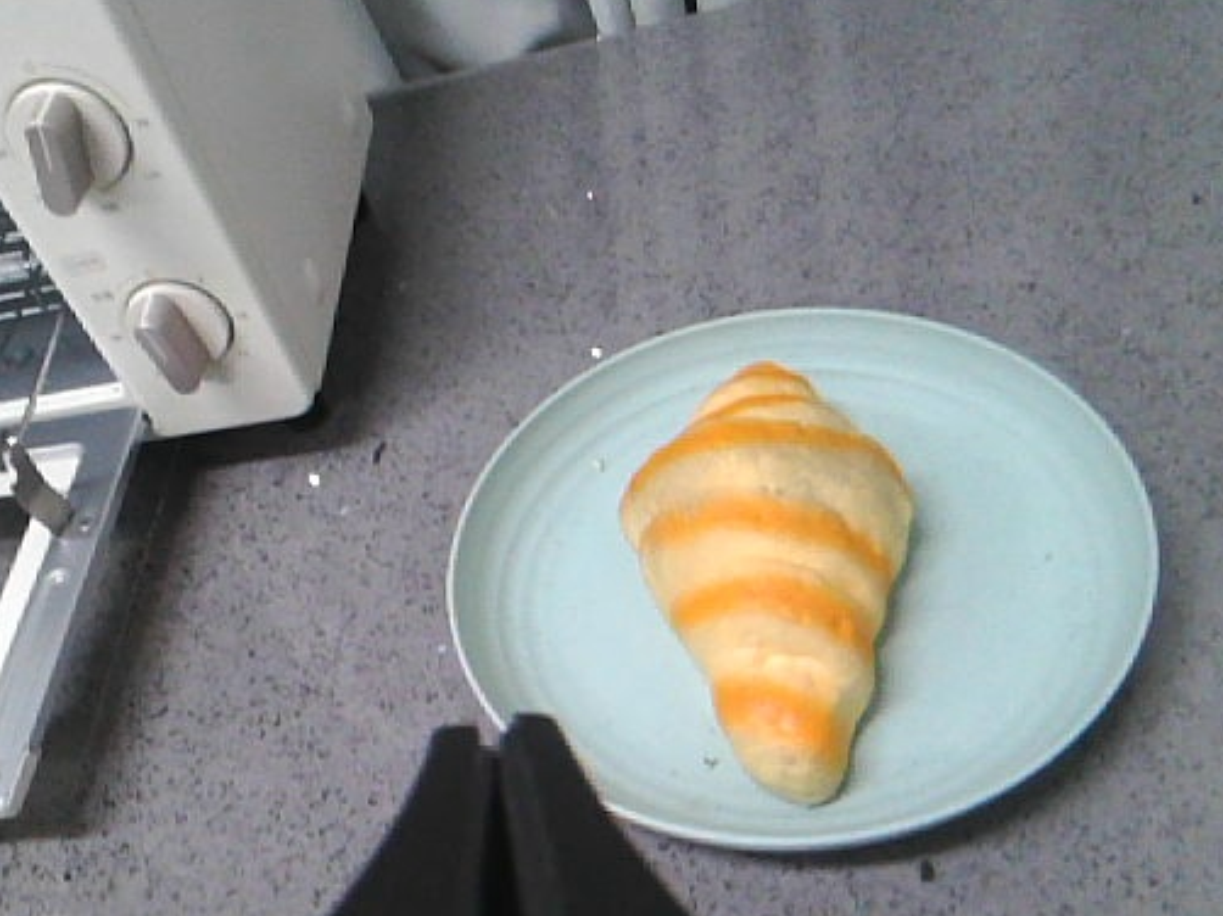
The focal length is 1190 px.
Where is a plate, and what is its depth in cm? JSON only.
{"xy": [1012, 639], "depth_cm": 33.1}
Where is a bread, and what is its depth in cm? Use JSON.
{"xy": [768, 522], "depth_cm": 32.7}
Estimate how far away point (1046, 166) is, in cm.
46.9
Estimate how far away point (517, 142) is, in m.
0.590
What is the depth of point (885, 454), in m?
0.347
